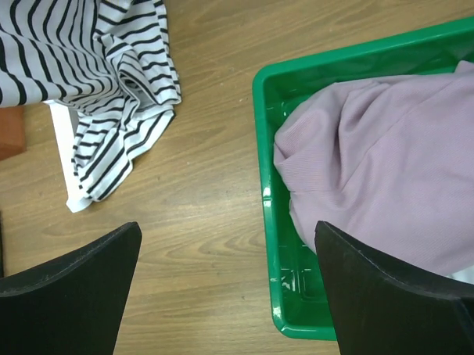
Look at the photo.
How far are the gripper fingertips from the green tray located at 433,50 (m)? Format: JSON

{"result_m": 0.24}

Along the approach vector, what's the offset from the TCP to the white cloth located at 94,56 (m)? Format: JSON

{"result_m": 0.29}

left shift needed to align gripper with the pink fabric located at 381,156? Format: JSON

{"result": false}

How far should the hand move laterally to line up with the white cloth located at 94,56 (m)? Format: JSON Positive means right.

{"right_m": -0.17}

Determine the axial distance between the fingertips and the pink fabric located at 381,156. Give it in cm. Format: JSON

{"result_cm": 11}

